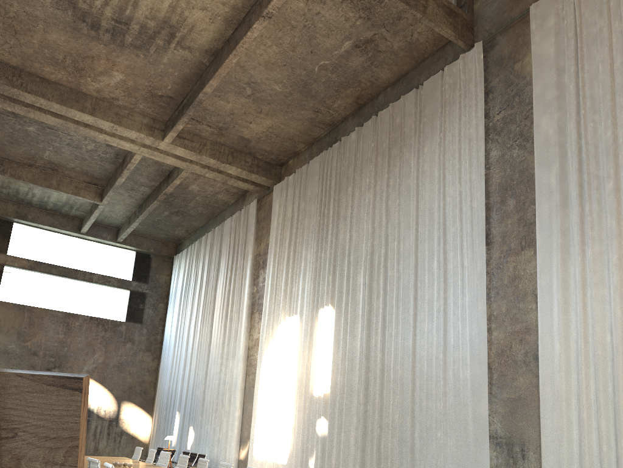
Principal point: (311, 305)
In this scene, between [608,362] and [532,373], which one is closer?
[608,362]

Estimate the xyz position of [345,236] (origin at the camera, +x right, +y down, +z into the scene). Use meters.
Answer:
(0.79, -1.61, 12.30)

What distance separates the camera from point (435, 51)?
11.0 meters

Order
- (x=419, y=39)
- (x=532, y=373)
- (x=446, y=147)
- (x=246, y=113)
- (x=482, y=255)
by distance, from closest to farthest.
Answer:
(x=532, y=373)
(x=482, y=255)
(x=446, y=147)
(x=419, y=39)
(x=246, y=113)

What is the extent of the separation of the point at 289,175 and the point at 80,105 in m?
5.74

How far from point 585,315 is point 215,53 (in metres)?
9.14

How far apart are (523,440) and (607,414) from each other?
54.2 inches

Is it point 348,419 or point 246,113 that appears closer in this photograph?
point 348,419

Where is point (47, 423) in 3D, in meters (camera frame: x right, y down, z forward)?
(-0.39, 0.17, 0.79)

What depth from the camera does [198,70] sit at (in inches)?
477

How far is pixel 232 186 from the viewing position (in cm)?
1771

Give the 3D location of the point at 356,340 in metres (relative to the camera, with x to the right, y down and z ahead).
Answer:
(0.95, 0.71, 11.22)

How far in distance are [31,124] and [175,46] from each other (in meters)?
5.94

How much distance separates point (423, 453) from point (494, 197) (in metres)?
4.48

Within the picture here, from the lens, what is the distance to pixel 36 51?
11879mm

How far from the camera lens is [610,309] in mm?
6890

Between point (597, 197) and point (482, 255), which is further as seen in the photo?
point (482, 255)

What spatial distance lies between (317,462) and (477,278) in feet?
17.6

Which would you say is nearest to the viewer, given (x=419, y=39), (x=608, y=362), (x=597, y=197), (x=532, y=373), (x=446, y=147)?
(x=608, y=362)

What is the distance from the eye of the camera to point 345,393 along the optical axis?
1108 centimetres

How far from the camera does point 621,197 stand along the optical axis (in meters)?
7.05

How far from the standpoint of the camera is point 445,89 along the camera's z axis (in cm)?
1037

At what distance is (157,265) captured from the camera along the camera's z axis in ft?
76.8
